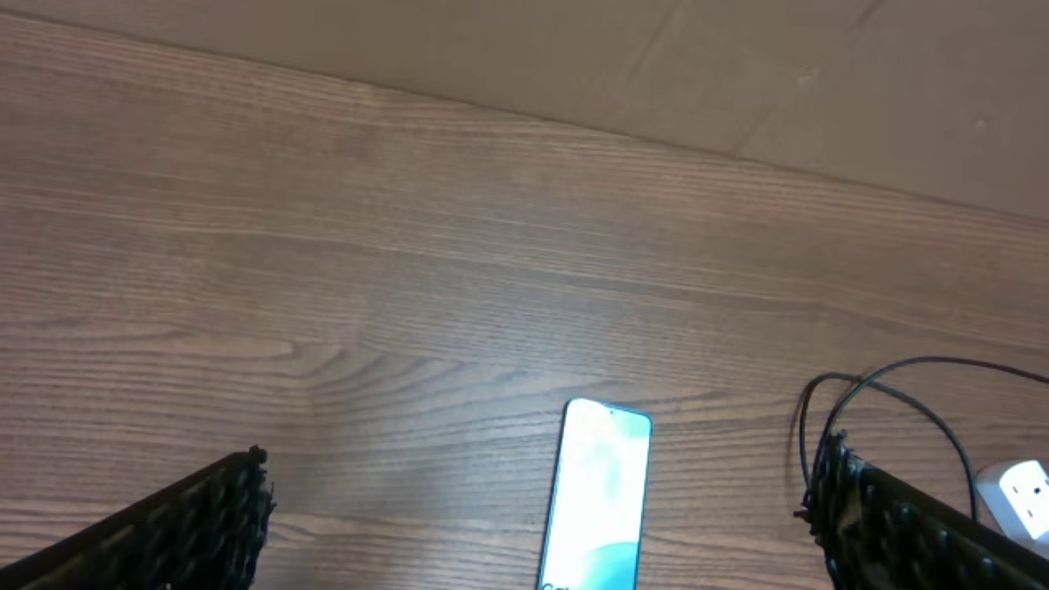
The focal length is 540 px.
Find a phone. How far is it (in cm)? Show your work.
Pixel: (592, 551)
Edges: (552, 492), (643, 506)
Apparent span = sqrt((643 - 552)^2 + (506 - 492)^2) = 92 px
True span: about 7.5 cm
Depth = focal length * true span / apparent span = 540 * 7.5 / 92 = 44.0 cm
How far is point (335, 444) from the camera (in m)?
0.397
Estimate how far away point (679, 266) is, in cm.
51.5
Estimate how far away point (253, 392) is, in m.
0.396
